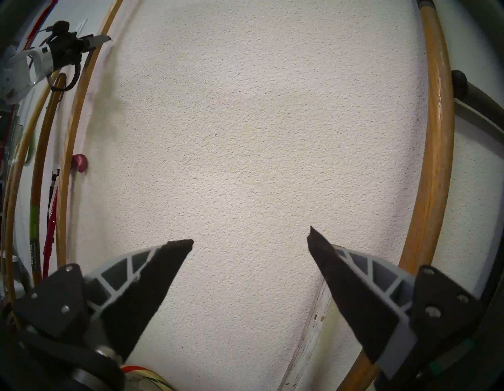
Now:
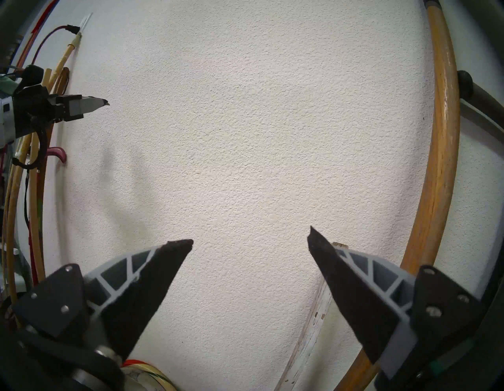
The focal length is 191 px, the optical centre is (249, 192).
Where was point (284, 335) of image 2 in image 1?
[284, 338]
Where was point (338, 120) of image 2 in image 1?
[333, 123]
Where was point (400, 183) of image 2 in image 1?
[395, 184]
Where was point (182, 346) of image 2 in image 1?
[182, 352]
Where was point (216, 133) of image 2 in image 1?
[212, 138]
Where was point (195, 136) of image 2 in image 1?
[191, 142]
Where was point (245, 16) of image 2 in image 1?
[239, 21]
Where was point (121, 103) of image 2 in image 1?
[117, 109]
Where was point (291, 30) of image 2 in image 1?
[285, 35]
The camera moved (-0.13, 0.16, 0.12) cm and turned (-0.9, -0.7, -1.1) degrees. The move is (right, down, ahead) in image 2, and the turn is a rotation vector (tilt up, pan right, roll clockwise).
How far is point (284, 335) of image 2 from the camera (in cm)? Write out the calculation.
In image 1: (284, 338)
Lens distortion: too large to triangulate
Depth ~ 28.8 cm
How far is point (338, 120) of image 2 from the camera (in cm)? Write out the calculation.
In image 1: (333, 123)
Lens distortion: small
With the camera's turn undone = (333, 123) rotated by (0.9, 0.7, 1.1) degrees = (338, 121)
Shift in y = 121 - 120 = 1 px, too small to triangulate
Depth ~ 26.5 cm
